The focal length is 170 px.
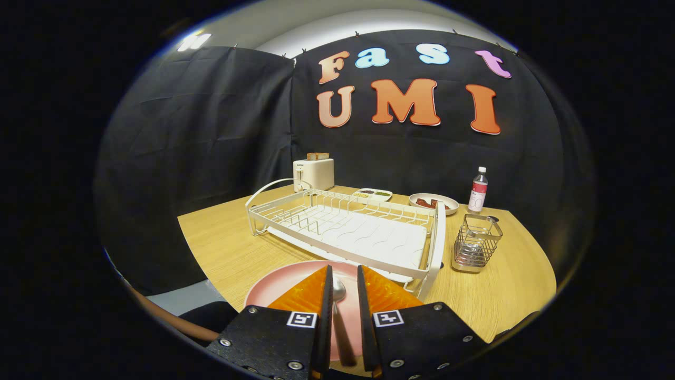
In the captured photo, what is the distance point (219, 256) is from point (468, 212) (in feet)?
2.520

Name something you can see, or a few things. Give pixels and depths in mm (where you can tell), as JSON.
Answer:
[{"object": "pink plate", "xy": [274, 287], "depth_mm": 198}, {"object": "bottle", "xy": [478, 191], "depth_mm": 470}, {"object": "metal spoon", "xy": [339, 295]}, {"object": "wire basket", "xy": [477, 243]}, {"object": "white dish rack", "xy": [440, 237], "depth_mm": 175}, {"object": "small divided tray", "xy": [372, 194], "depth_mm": 708}]

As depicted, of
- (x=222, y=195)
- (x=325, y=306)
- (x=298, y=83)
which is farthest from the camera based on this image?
(x=298, y=83)

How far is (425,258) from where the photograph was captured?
0.948 feet

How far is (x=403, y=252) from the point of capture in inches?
12.09

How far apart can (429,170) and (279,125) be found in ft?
3.260

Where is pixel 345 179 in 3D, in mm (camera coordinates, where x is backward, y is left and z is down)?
(-1018, -15, -121)

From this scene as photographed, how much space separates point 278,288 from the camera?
199 mm

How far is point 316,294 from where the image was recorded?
97 mm

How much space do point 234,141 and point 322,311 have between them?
1.104m

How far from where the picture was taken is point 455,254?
251 millimetres

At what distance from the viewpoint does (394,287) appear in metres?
0.101

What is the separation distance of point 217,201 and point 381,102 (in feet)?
3.714

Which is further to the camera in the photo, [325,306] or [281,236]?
[281,236]

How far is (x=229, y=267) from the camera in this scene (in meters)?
0.246

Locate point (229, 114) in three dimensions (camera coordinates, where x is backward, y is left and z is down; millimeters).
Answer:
(-763, 693, -573)

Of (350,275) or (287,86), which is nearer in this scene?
(350,275)

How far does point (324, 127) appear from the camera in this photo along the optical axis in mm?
1013
